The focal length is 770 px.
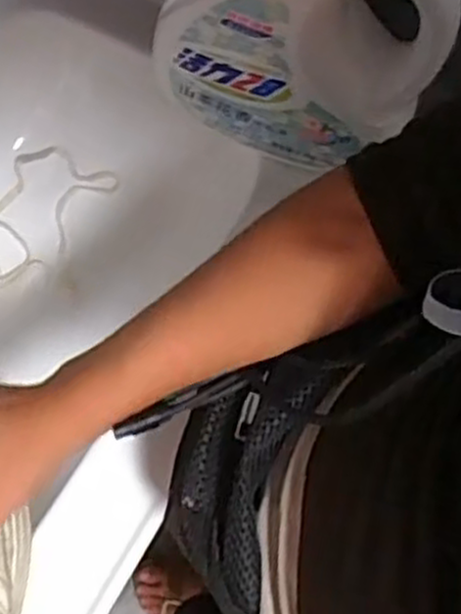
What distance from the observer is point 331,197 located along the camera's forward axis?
38.5cm

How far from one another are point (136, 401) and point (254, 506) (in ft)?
0.28

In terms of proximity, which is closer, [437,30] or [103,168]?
[437,30]

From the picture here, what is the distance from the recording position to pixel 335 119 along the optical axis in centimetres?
54.9

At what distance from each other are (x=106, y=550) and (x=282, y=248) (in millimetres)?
273

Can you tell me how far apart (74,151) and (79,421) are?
1.273 feet

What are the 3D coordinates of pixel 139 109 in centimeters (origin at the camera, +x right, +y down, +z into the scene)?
(-8.5, -18.5, 69.7)

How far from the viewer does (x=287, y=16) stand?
18.29 inches

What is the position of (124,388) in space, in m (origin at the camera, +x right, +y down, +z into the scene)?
(-0.057, 0.043, 0.414)

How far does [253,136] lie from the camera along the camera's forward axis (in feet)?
1.98

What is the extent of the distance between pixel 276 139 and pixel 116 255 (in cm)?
22.7

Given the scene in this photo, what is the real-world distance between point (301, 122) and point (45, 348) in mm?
334

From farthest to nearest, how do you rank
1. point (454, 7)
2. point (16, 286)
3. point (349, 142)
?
point (16, 286) > point (349, 142) > point (454, 7)

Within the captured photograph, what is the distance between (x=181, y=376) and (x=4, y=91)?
40.7 centimetres

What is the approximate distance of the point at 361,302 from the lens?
39.3 centimetres

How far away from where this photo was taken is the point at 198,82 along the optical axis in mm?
564

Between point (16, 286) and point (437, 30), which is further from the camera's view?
point (16, 286)

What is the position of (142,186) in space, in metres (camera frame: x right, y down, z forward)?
(-0.086, -0.118, 0.736)

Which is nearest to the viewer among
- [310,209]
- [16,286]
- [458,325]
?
[458,325]

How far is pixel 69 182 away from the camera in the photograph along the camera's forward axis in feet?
2.48

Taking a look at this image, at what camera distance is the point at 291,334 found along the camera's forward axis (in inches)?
16.07

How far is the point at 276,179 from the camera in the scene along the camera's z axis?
0.64 meters

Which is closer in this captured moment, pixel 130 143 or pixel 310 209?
pixel 310 209
